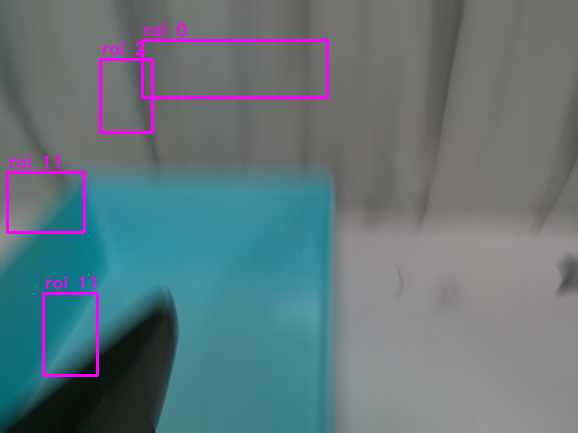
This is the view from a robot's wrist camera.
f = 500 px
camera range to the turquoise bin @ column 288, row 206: 48.4 centimetres.
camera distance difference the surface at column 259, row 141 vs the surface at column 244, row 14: 8.6 centimetres.
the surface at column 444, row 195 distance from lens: 56.7 centimetres.
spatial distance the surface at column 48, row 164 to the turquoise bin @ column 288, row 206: 29.6 centimetres.
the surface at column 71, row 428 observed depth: 6.9 centimetres.
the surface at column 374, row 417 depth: 37.8 centimetres.
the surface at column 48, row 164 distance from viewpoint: 58.6 centimetres.
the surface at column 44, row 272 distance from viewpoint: 43.0 centimetres.
